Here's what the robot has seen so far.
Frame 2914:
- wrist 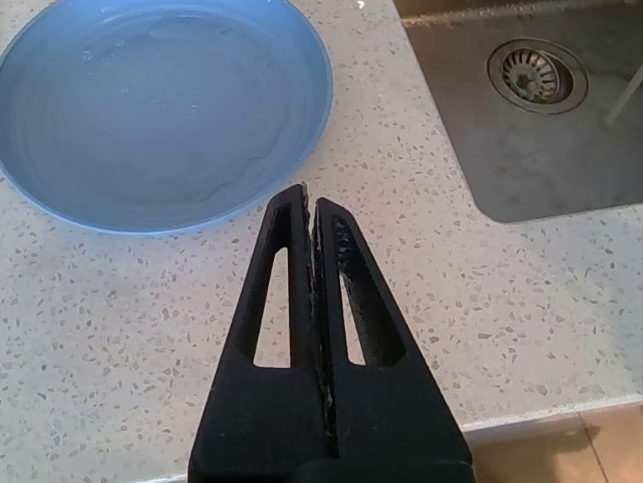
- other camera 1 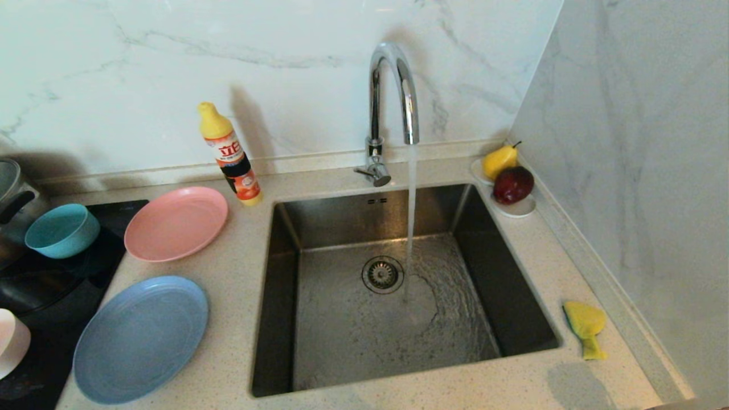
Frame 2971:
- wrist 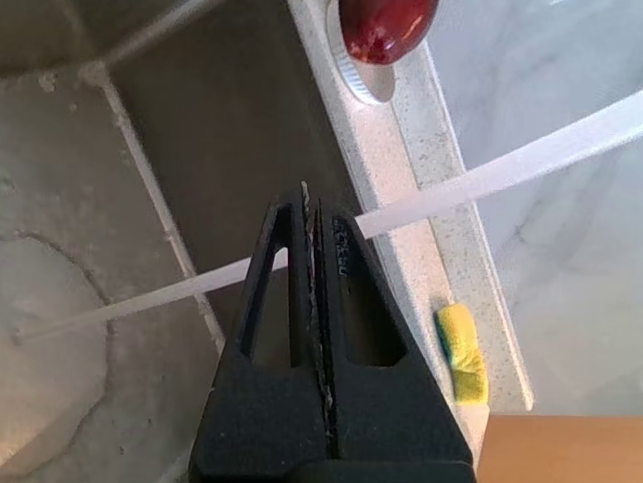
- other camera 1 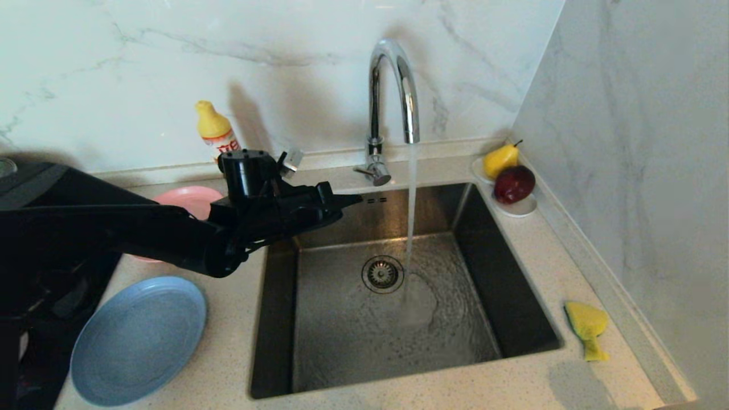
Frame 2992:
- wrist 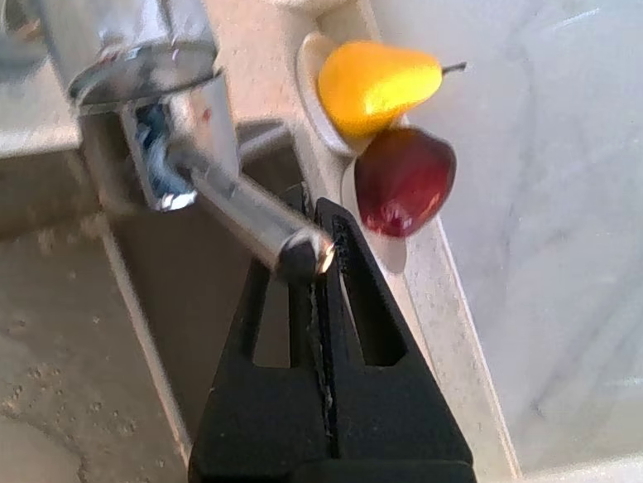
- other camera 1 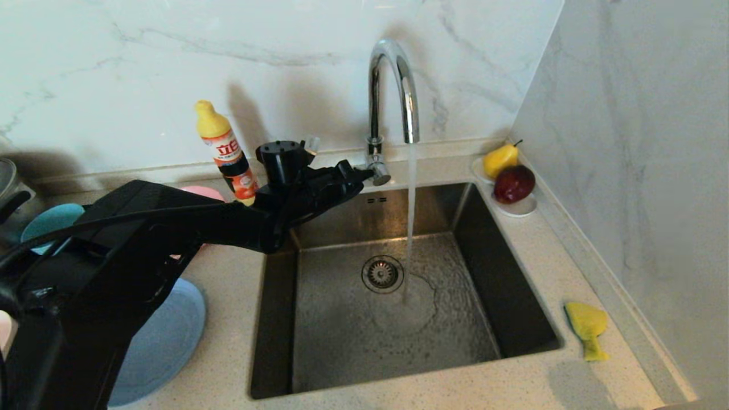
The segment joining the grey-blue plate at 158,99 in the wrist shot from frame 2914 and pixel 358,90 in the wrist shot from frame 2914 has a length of 134 mm.
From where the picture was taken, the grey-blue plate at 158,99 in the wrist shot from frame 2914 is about 347 mm away.
